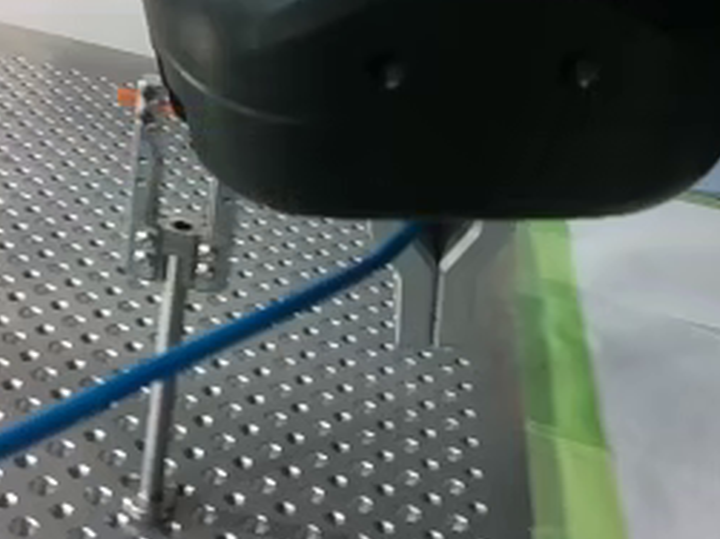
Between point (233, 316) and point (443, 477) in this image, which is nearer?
point (443, 477)

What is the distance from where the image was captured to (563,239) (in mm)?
601

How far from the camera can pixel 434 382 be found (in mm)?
432

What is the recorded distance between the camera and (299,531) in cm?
33.7

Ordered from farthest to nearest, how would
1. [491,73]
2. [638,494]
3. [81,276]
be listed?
[81,276], [638,494], [491,73]

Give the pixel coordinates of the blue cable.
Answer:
(110, 399)

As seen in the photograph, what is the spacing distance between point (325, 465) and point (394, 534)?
1.69 inches

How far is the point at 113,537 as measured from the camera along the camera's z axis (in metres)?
0.314

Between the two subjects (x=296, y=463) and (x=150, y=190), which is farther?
(x=296, y=463)

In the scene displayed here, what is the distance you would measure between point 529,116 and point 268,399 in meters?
0.325

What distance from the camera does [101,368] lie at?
38.7 cm

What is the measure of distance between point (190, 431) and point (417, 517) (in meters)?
0.101

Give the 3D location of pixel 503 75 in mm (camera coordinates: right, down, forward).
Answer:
(13, -18, 80)

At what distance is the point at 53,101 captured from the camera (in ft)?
1.981

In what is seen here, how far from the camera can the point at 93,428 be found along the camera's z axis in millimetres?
356

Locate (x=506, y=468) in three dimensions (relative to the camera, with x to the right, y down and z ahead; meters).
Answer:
(0.066, 0.090, 0.390)

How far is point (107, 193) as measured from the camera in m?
0.518

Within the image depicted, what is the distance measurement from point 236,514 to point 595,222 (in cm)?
40.1

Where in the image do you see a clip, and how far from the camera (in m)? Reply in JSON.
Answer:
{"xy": [170, 239], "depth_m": 0.265}
